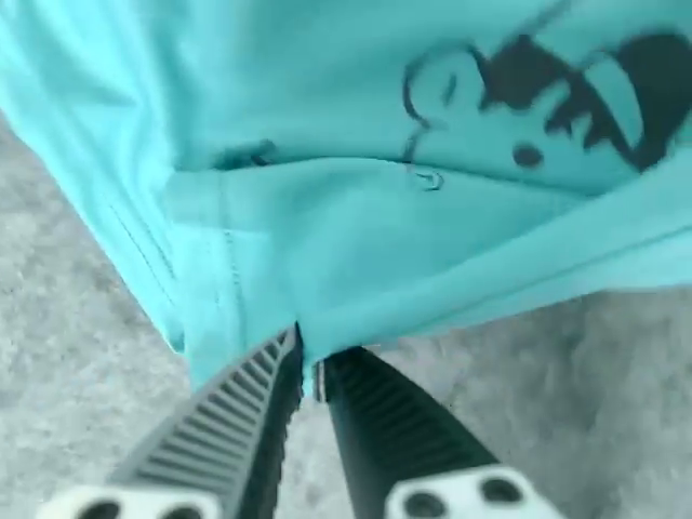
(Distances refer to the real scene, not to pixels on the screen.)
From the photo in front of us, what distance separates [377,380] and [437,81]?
9.8 centimetres

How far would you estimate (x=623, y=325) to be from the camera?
197 mm

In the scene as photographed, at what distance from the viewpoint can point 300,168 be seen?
161 mm

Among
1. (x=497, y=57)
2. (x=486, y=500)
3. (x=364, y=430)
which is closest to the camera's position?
(x=486, y=500)

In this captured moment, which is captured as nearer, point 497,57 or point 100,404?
point 497,57

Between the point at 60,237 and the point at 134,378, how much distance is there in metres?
0.067

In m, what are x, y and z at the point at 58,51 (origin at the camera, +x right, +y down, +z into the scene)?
(-0.089, -0.066, 0.152)

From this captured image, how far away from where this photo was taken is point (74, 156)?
16.3 centimetres

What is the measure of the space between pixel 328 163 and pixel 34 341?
0.482 feet

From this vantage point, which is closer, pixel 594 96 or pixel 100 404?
pixel 594 96

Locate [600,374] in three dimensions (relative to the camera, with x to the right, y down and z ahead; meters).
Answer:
(0.108, 0.047, 0.206)

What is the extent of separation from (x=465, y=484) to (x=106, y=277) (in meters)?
0.165

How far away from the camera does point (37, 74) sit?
0.154m

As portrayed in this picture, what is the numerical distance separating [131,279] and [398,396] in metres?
0.119

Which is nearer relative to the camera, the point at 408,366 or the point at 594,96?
the point at 594,96

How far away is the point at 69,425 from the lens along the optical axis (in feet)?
0.728

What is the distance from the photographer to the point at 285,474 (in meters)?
0.230

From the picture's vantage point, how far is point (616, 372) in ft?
0.676

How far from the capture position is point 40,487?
0.237 metres

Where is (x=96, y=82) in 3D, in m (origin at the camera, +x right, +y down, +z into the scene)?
(-0.079, -0.057, 0.156)

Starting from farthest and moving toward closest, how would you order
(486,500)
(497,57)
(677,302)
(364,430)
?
(677,302) > (497,57) > (364,430) > (486,500)

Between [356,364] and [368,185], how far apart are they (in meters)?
0.070

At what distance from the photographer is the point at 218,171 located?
16.1 centimetres
